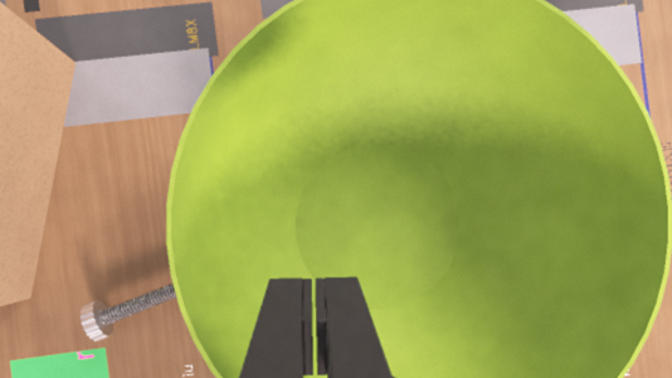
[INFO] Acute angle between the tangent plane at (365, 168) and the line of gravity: 90 degrees
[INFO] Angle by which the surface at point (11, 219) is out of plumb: 0 degrees
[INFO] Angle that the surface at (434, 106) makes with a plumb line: 45 degrees
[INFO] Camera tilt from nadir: 9 degrees
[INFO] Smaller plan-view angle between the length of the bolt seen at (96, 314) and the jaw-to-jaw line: 20 degrees
